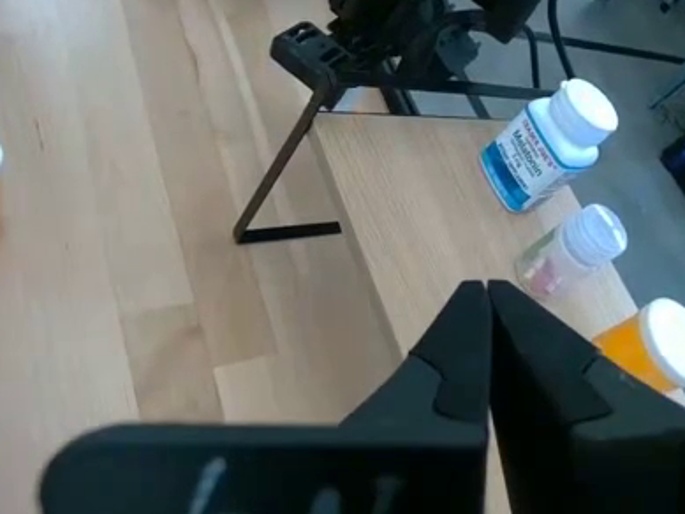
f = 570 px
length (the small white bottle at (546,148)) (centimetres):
9.0
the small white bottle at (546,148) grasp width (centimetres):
5.1
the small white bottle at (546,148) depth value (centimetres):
34.4
